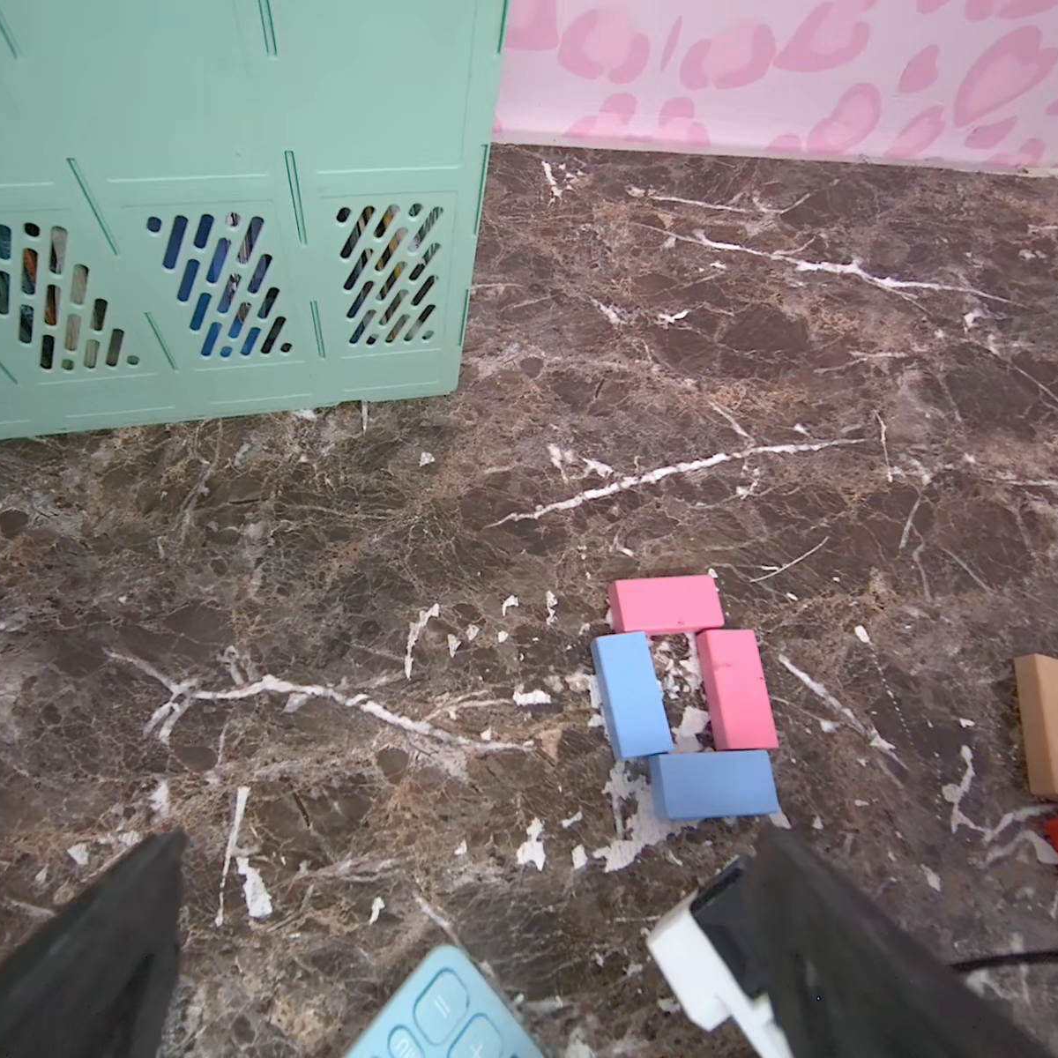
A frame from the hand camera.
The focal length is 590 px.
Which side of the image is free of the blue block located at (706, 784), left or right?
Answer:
Left
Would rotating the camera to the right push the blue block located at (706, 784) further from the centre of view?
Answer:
No
